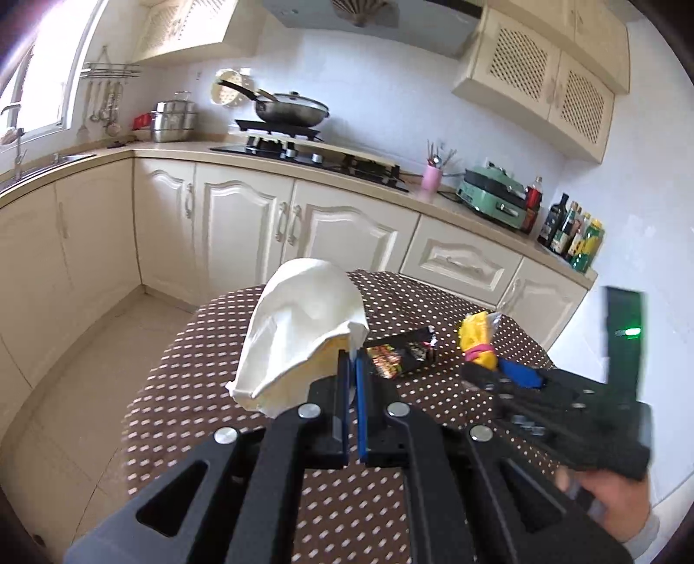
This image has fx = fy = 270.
Input: How far from the camera would you say the spot at pixel (572,269) is?
A) 261.5 cm
B) 77.6 cm
C) 480.0 cm
D) 142.5 cm
Output: B
Input: I want to know how far the spot at pixel (224,340) is from the camera.
A) 13.2 cm
B) 7.1 cm
C) 24.6 cm
Output: C
Input: What's the distance from my viewpoint to the spot at pixel (559,254)?
A) 89.2 cm
B) 473.1 cm
C) 155.6 cm
D) 271.3 cm
Output: A
